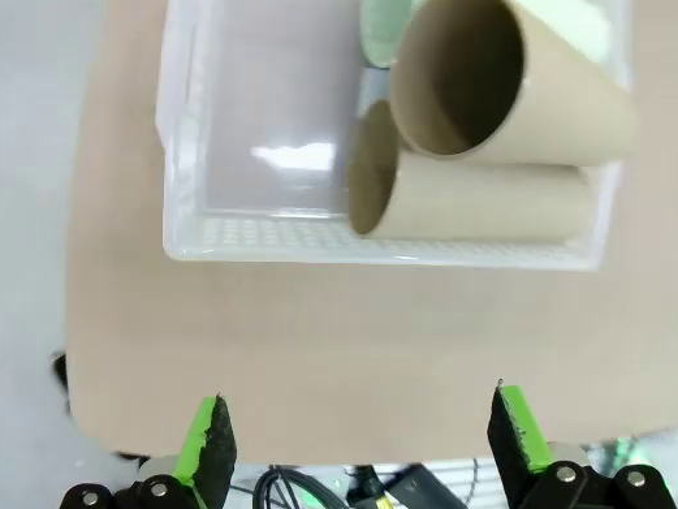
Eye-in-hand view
> How far does the camera sit from the pale mint green cup at [388, 9], in cm?
27.5
> depth from camera for the basket at [258, 238]
Use cm.
29.1
> Depth to the spot at [271, 189], please. Use cm.
32.4
> What distance separates the spot at [117, 300] from the camera, in cm?
31.8
> I'm wondering how far the spot at [363, 444] is from the basket at [258, 238]. Use cm.
21.8
> whats closer to the camera the spot at [7, 487] or the spot at [363, 444]
spot at [363, 444]
> Tell me how far into the scene the spot at [117, 297] sits, measured from the camera. Use cm.
31.7
> Camera distance of the spot at [26, 173], in cm?
91.4
